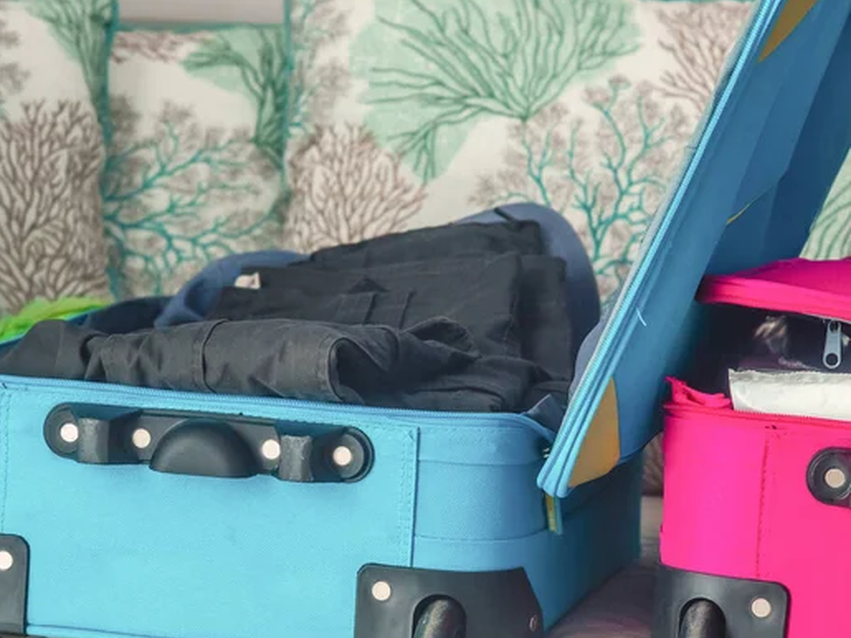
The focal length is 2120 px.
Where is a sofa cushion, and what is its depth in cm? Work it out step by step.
Pixel: (190, 151)
Endpoints: (164, 293), (217, 25)
Size in the image = sqrt((217 - 164)^2 + (293 - 25)^2) = 273 px
Actual size ≈ 23.2 cm
Depth = focal length * actual size / size in the image = 2120 * 23.2 / 273 = 180.2 cm
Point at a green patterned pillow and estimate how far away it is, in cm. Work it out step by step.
Pixel: (484, 93)
Endpoints: (293, 80), (703, 109)
Size in the image = sqrt((703 - 293)^2 + (109 - 80)^2) = 411 px
Actual size ≈ 33.7 cm
Depth = focal length * actual size / size in the image = 2120 * 33.7 / 411 = 173.8 cm
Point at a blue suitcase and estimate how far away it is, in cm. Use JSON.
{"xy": [260, 538], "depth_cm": 124.3}
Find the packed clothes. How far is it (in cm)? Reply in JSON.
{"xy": [346, 326], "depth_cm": 126.9}
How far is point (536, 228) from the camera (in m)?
1.542
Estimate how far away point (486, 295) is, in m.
1.405
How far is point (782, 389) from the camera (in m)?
1.244
